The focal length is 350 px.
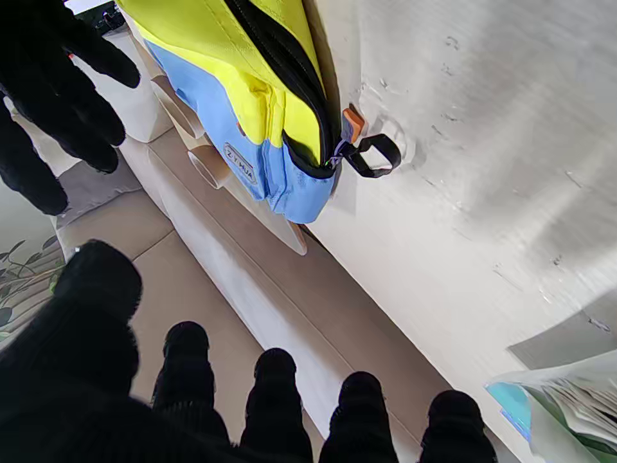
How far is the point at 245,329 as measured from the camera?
0.572 m

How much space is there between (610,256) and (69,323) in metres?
0.182

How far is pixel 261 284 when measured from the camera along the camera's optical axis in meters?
0.574

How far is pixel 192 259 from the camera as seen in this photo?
644 mm

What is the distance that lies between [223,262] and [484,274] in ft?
1.490

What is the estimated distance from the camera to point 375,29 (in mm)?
176

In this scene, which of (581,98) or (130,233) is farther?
(130,233)

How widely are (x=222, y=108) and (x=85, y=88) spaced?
0.196 m

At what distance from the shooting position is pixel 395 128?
0.211m

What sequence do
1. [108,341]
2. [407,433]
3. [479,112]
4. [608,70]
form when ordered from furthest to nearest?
[407,433], [479,112], [608,70], [108,341]

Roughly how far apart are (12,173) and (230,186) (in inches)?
20.74

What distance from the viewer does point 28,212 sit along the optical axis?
751mm

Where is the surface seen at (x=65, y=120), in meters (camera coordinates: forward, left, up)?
(0.210, 0.150, 0.069)

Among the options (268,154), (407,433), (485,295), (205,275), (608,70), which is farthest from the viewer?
(205,275)

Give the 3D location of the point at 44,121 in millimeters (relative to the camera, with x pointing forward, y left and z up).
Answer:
(205, 161, 67)

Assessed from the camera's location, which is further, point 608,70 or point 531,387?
point 531,387

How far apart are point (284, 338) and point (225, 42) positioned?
0.428 m

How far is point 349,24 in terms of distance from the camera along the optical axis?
7.44 inches

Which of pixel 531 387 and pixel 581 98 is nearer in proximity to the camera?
pixel 581 98

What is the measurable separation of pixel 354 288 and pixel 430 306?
0.700 ft

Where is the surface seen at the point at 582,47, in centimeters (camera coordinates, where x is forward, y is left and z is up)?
(10.7, -8.0, 5.4)

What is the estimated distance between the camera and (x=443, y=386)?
48.0 centimetres

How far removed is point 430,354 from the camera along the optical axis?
0.463 m
